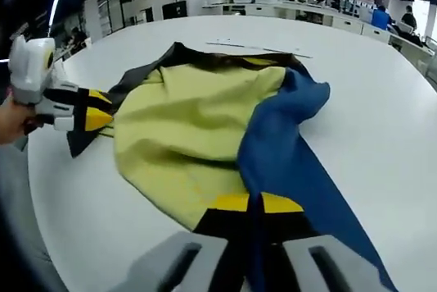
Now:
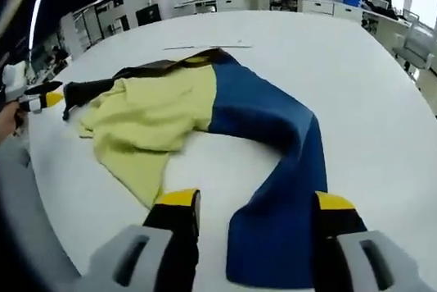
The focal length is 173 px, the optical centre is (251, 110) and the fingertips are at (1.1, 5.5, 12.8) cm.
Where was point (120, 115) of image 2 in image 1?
[153, 111]
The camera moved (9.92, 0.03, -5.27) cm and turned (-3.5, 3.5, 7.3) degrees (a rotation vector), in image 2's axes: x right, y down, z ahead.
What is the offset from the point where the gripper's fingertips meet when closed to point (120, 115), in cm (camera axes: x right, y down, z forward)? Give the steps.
In image 1: (153, 111)
Lens distortion: too large to triangulate
Estimated depth ~ 23.1 cm
Right of the camera ~ -22.1 cm
Down from the camera ~ 0.7 cm
Offset = (right, down, depth) - fingertips = (-22.1, 0.7, 23.1) - (1.1, 5.5, 12.8) = (-23.2, -4.8, 10.3) cm
Between the fingers? no
